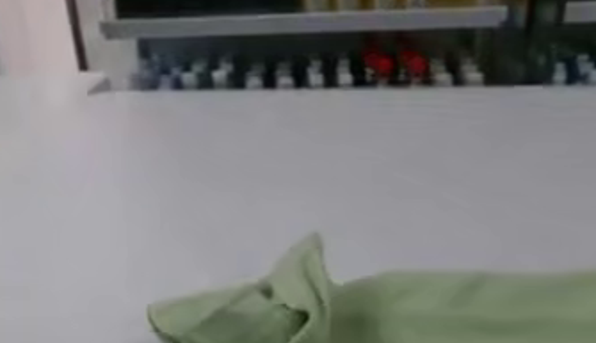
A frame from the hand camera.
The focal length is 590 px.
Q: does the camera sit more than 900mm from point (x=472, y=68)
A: Yes.
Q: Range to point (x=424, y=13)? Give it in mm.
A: 1308mm.
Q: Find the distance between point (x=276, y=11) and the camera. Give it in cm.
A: 132.7cm.
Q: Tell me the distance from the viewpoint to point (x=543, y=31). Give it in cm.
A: 122.5cm.
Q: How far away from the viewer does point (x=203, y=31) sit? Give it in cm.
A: 133.4cm.
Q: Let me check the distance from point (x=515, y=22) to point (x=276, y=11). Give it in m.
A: 0.501m.
